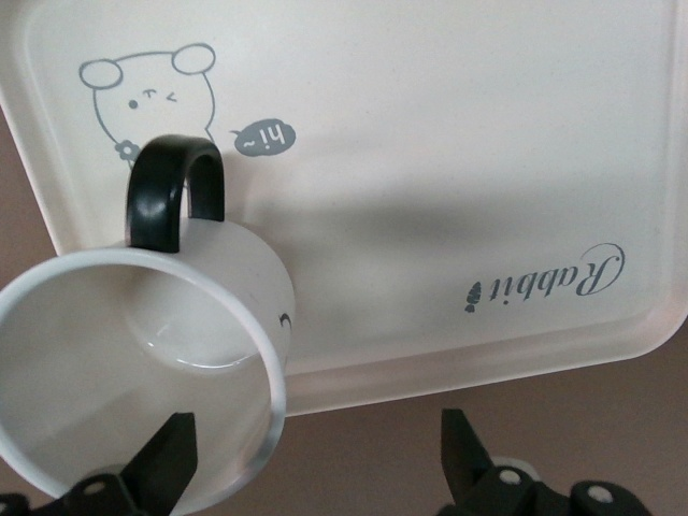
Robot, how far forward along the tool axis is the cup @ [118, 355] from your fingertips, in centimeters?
Roughly 1.8 cm ahead of the tips.

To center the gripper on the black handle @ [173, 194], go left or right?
The black handle @ [173, 194]? left.

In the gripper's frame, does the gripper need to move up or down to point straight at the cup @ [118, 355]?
Move up.

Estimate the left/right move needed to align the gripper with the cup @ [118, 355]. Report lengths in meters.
Maybe 0.090 m to the left.

